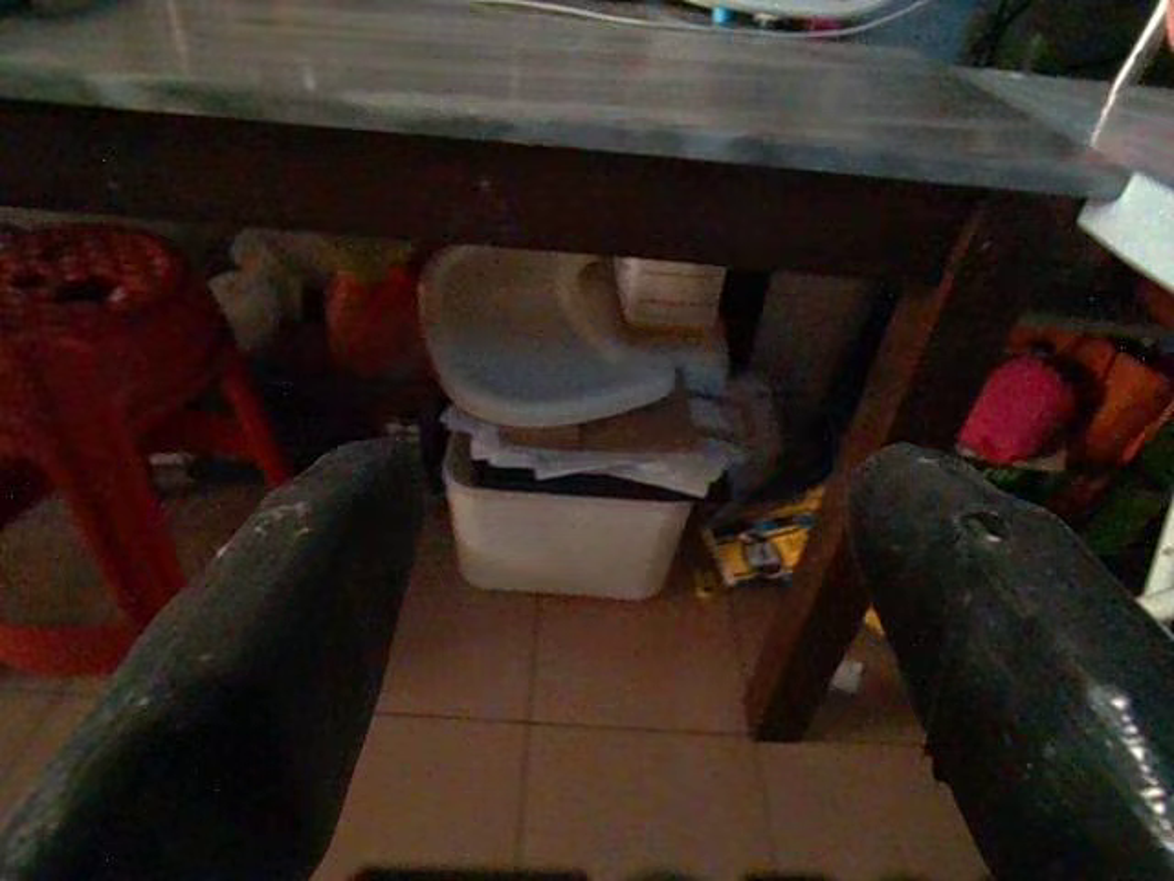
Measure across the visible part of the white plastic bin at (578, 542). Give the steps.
Actual size ~ 28.8 cm
Edge pixels: (450, 505), (668, 569)
Size in pixels = sqrt((668 - 450)**2 + (569 - 505)**2) = 227 px
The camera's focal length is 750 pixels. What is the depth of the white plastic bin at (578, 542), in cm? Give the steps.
Depth = focal length * actual size / size in pixels = 750 * 28.8 / 227 = 95.2 cm
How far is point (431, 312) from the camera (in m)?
0.974
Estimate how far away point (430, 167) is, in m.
0.436
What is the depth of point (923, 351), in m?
0.523
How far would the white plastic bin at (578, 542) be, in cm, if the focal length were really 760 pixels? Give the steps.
Depth = focal length * actual size / size in pixels = 760 * 28.8 / 227 = 96.4 cm
